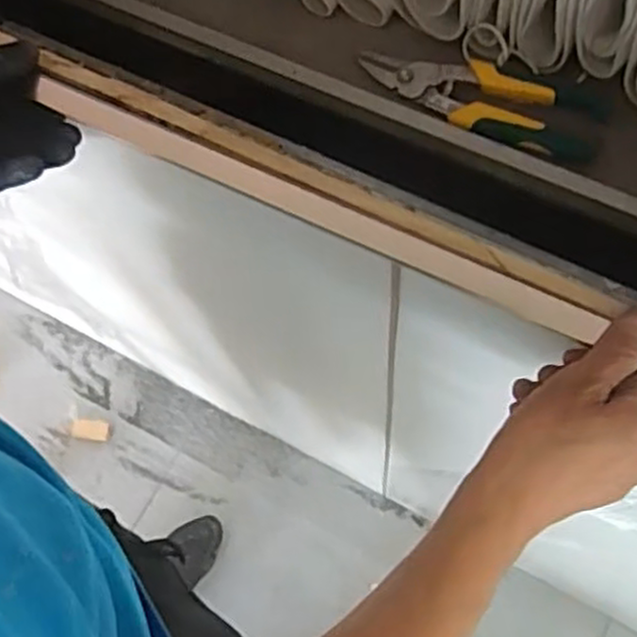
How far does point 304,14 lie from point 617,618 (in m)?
1.04

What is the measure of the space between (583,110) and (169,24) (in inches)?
13.64

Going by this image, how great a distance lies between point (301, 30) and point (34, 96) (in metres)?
0.26

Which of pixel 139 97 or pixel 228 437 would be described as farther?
pixel 228 437

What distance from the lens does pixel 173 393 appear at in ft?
4.82

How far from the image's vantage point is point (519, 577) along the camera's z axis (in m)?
1.23

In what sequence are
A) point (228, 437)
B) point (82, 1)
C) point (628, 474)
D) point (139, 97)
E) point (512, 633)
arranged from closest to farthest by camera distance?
point (628, 474) → point (139, 97) → point (82, 1) → point (512, 633) → point (228, 437)

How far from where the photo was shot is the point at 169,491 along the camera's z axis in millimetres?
1388

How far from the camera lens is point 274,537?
1.35m

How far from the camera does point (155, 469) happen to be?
140.2 centimetres

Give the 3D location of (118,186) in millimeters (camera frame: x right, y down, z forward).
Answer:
(-162, -108, 600)

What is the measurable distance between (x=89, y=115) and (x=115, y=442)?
104.1cm

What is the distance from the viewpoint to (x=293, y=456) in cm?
138.5

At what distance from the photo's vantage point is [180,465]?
1396 mm

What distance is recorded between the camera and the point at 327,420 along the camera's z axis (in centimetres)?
100.3

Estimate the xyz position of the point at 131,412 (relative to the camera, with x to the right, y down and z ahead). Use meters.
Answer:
(-0.362, 0.180, 1.455)

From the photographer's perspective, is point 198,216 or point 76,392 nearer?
point 198,216

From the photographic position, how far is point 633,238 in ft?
1.71

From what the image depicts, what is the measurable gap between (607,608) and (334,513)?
1.551 ft

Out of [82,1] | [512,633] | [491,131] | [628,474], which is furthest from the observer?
[512,633]

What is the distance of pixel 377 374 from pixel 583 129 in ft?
0.99

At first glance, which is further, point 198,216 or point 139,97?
point 198,216

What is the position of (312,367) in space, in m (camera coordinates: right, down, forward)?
(-0.007, 0.054, 0.829)
